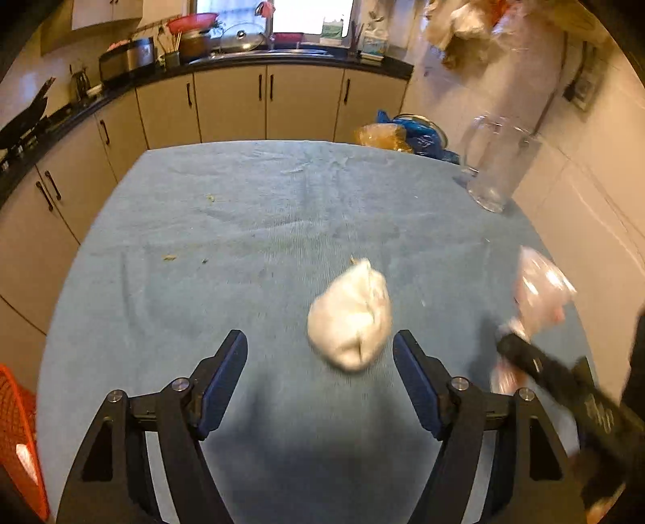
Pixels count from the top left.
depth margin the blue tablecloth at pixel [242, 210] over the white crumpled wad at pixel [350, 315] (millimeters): 103
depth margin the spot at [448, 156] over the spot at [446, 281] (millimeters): 435
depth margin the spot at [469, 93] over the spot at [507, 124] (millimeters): 328
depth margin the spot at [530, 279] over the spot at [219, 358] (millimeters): 30
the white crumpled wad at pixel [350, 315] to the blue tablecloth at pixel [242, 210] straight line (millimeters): 169
